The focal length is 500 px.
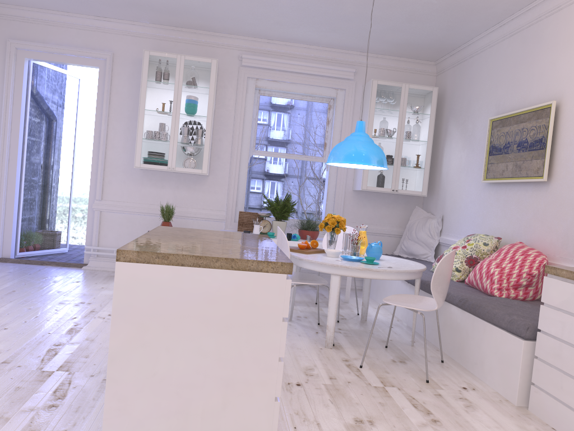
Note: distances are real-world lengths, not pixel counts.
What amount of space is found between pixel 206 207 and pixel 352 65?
254 centimetres

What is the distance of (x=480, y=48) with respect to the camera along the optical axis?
17.1ft

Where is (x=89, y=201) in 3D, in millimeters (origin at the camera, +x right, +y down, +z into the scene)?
(-2354, -164, 5939)

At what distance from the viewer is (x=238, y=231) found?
5794 millimetres

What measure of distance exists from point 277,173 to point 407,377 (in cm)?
662

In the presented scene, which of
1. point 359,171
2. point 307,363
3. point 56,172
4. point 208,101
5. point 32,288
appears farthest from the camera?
point 56,172

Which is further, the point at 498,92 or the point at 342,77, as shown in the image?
the point at 342,77

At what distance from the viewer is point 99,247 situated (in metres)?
5.88

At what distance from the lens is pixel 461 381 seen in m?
3.22

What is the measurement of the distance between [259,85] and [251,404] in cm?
480

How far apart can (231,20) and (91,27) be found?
5.62 ft

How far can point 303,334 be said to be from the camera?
13.1ft

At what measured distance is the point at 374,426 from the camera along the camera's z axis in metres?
2.46

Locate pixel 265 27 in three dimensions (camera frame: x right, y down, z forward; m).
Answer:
(-0.24, -2.10, 5.56)

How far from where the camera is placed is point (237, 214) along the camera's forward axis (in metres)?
6.15

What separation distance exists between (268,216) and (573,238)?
311 centimetres

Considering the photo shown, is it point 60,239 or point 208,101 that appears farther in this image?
point 60,239

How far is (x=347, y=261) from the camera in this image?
12.6 feet

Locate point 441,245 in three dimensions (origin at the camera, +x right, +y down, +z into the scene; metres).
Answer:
(1.79, 0.35, 5.74)

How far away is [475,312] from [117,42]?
16.0 ft

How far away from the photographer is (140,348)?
6.05 ft

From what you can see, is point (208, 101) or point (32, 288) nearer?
point (32, 288)

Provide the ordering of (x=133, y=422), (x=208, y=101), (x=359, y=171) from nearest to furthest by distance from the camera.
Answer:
(x=133, y=422)
(x=208, y=101)
(x=359, y=171)
